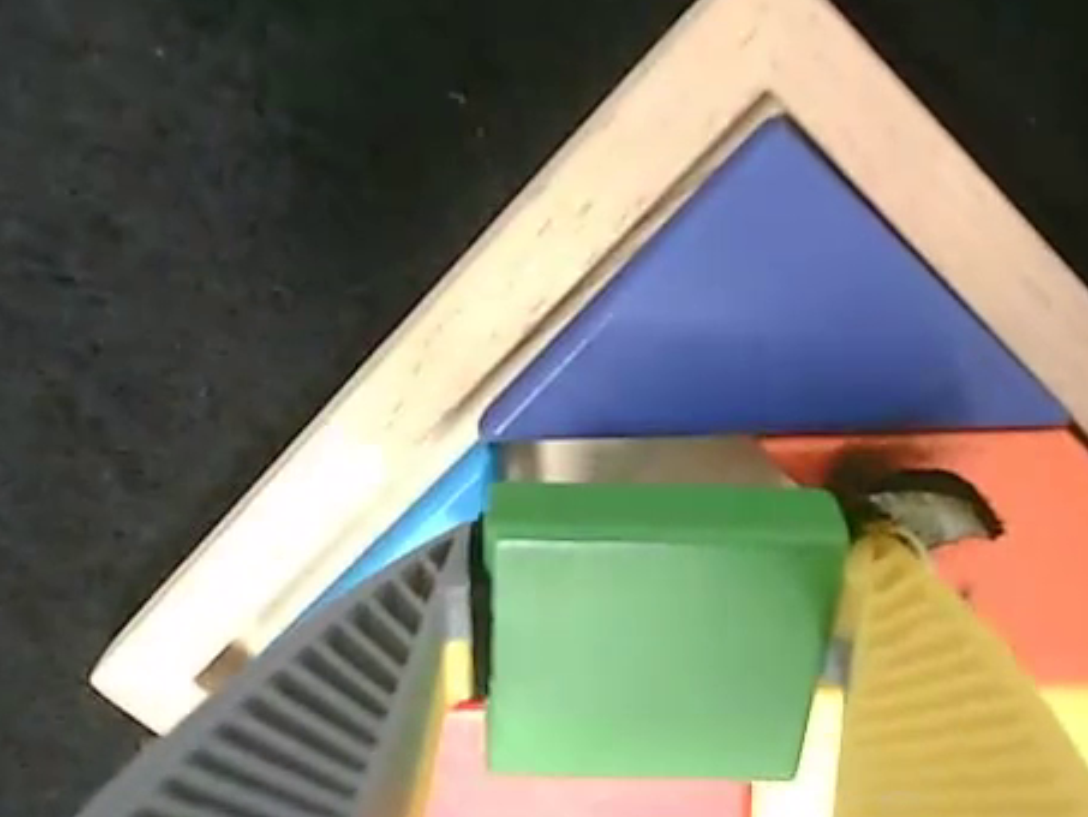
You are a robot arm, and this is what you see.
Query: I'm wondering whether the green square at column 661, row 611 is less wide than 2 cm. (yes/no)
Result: No.
